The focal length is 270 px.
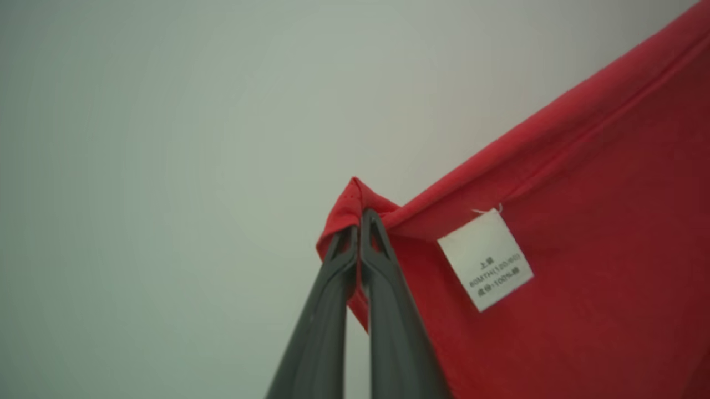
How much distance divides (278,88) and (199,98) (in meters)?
0.083

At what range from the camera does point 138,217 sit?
0.924 ft

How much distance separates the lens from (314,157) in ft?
0.920

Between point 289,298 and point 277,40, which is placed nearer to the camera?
point 277,40

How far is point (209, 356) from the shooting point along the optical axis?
308 mm

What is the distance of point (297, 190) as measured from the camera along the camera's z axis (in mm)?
283

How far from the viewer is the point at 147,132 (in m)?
0.274

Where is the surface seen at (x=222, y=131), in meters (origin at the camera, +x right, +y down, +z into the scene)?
(-0.135, -0.085, 0.274)

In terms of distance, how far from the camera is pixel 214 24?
273mm

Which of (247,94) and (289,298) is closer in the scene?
(247,94)

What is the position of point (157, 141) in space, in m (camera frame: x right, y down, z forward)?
(-0.205, -0.076, 0.275)

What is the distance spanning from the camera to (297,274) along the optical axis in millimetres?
304

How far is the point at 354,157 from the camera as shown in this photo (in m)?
0.289

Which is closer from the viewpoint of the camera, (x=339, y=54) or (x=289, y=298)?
(x=339, y=54)

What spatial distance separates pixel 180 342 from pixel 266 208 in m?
0.185

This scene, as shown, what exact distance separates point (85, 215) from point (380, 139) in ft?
1.139

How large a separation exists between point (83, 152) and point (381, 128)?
34.1 cm
